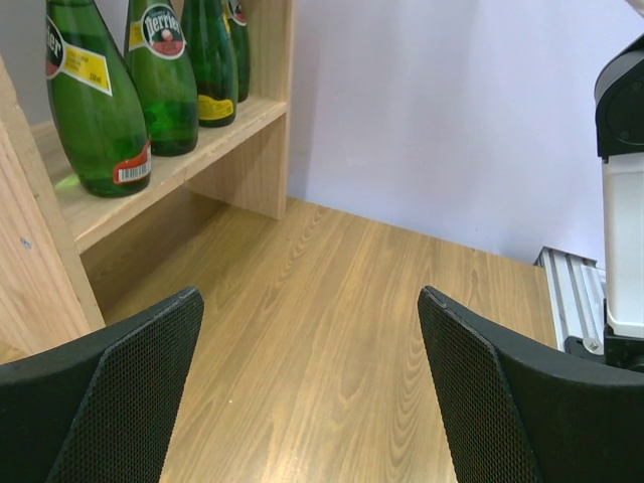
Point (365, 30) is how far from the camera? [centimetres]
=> 61.8
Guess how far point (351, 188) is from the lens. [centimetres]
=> 78.7
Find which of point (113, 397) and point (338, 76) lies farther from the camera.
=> point (338, 76)
